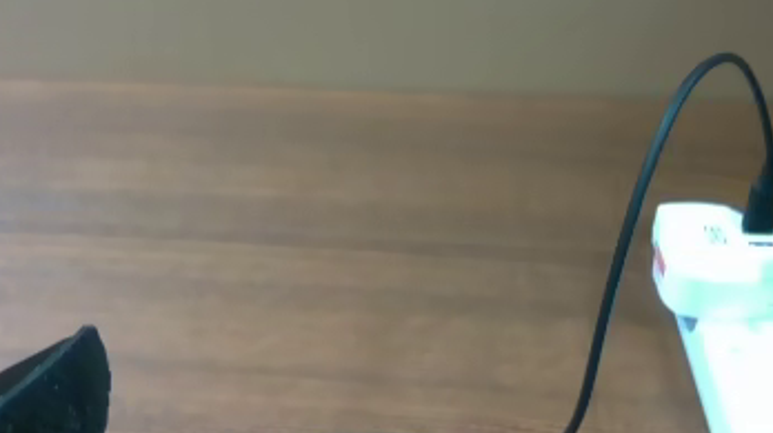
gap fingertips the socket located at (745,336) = 0.282 m
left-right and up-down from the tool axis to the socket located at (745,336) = 0.132 m right, then 0.162 m down
